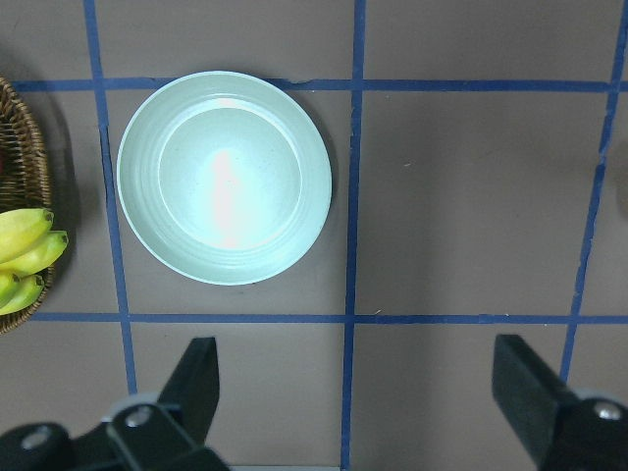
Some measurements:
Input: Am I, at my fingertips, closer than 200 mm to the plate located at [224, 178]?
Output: No
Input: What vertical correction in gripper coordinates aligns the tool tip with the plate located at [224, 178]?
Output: Up: 33 mm
